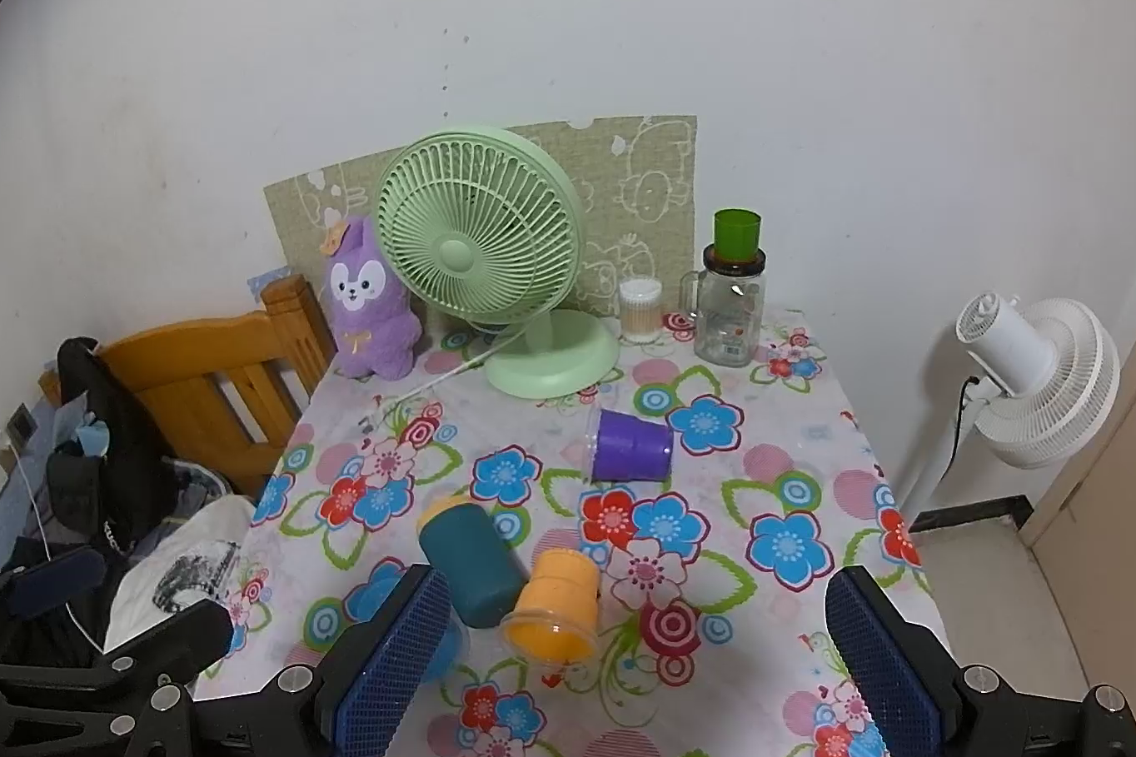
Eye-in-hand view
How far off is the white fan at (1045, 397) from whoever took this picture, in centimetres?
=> 57.9 centimetres
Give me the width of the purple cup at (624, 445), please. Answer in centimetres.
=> 7.9 centimetres
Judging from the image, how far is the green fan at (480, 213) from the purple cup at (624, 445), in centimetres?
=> 24.5 centimetres
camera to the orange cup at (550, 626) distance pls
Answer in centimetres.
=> 35.2 centimetres
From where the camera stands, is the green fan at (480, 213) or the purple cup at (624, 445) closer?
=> the green fan
